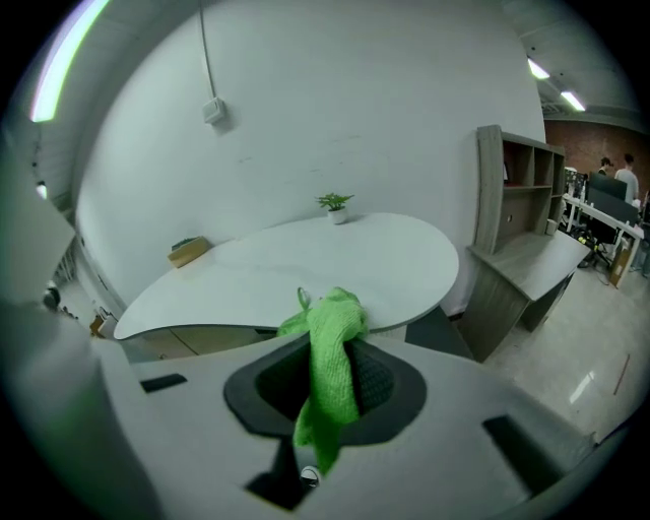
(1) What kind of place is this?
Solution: It is an indoor office-like space with a white wall, desks and shelving.
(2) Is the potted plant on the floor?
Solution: No, it's on the table.
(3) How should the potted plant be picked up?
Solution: Grip the pot gently, keeping it upright.
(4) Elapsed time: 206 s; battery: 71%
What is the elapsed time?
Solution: 206 s
(5) Estimate depth: the spot at pixel (355, 174). [centimetres]
Solution: ~56.1cm.
(6) Please determine how far apart the spot at pixel (424, 137) and the green cloth at (330, 366) are. [centimetres]
Solution: ~77.4cm.
(7) Distance of the green cloth at (330, 366) from the lens (centimetres)?
Solution: ~7.7cm.
